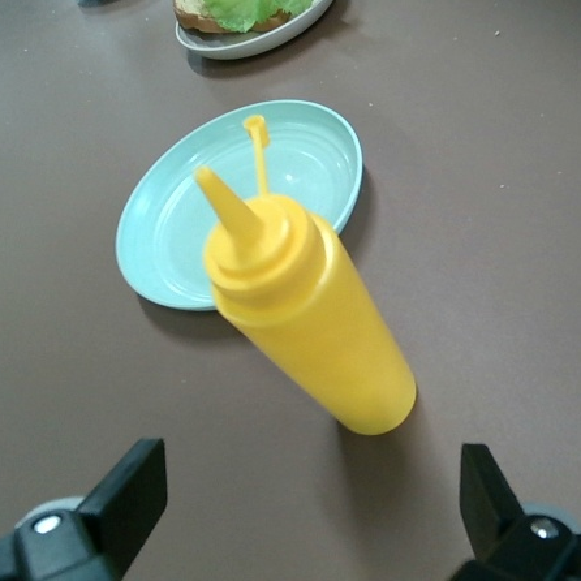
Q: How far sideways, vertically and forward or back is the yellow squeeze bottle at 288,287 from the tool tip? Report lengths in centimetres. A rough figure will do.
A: 1 left, 6 up, 0 back
